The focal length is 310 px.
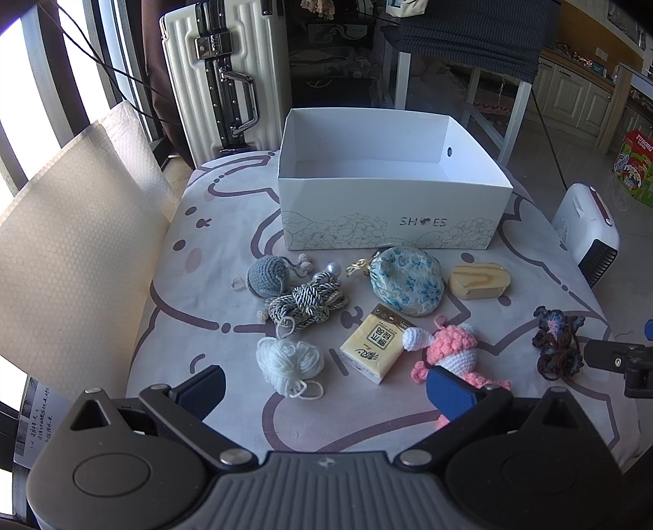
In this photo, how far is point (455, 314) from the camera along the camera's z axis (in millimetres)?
355

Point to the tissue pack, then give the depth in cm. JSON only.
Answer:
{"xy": [376, 345], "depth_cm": 30.7}

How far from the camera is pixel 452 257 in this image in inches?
16.18

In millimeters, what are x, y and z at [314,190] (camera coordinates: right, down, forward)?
(-13, -122, 333)

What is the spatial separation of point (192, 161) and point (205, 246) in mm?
343

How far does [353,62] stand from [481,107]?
0.700 meters

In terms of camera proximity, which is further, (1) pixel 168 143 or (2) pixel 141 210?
(1) pixel 168 143

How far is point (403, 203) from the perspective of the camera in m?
0.350

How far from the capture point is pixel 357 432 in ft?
0.916

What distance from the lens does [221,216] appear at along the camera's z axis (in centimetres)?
47.7

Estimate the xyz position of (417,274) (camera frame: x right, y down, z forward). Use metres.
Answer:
(0.111, -0.027, 0.355)

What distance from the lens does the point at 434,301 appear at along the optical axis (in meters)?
0.349

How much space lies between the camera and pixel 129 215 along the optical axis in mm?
402

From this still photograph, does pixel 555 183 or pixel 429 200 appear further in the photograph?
pixel 555 183

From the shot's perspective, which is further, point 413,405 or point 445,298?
point 445,298

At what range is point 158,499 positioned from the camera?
4.2cm

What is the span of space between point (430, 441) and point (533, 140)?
1677 mm

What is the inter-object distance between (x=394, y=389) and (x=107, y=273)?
400 millimetres
